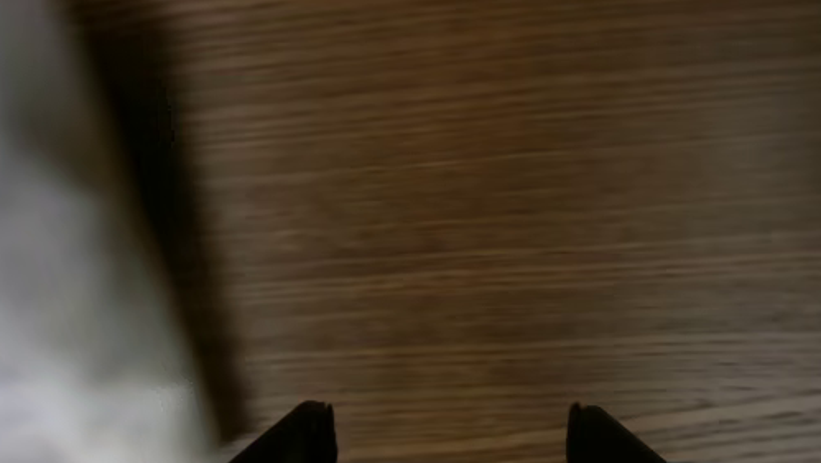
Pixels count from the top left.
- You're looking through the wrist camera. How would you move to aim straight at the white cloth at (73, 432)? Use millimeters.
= 104 to the left, then 40 down
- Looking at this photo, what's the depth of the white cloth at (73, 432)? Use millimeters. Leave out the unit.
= 146
